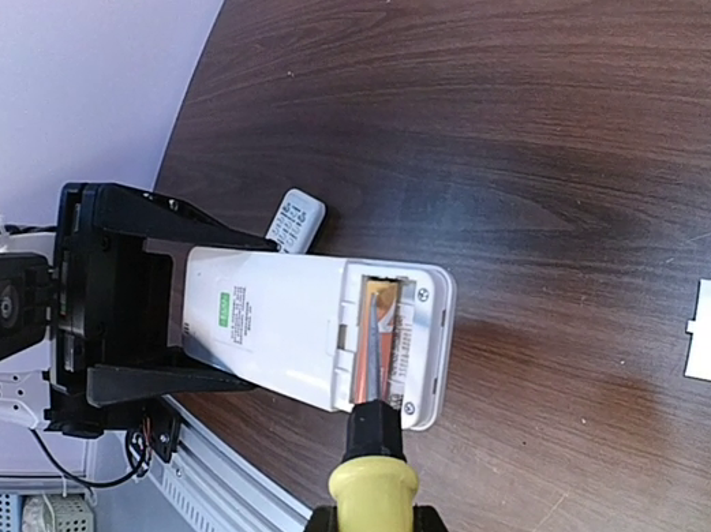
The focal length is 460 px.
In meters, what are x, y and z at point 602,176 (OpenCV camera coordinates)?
(0.158, -0.058, 0.264)

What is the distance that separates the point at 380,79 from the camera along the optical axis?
406 mm

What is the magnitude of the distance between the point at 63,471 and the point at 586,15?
0.69m

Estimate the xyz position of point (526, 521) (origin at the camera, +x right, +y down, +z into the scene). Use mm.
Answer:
(108, 162, 248)

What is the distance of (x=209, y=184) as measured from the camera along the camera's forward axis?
56.3 centimetres

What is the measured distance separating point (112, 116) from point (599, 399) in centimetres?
75.2

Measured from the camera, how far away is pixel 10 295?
129 mm

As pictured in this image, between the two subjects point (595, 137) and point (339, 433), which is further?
point (339, 433)

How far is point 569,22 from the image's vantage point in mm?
294

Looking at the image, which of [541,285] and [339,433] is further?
[339,433]

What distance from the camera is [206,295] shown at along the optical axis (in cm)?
20.5

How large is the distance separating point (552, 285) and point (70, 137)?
2.267 ft

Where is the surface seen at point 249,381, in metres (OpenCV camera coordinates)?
(-0.044, 0.048, 0.185)

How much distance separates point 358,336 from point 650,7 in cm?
31.6

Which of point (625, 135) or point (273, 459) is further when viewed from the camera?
point (273, 459)

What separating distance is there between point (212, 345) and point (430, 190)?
0.21m

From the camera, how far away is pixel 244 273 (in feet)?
0.62

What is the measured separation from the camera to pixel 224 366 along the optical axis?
195mm

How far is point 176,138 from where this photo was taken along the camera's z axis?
664mm

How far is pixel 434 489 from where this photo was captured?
29.4 cm

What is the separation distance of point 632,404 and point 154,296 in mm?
271

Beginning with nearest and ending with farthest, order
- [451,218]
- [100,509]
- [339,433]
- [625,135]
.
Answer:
[625,135] → [451,218] → [339,433] → [100,509]

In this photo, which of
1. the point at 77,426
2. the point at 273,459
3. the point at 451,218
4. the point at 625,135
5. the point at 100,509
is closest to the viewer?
the point at 625,135
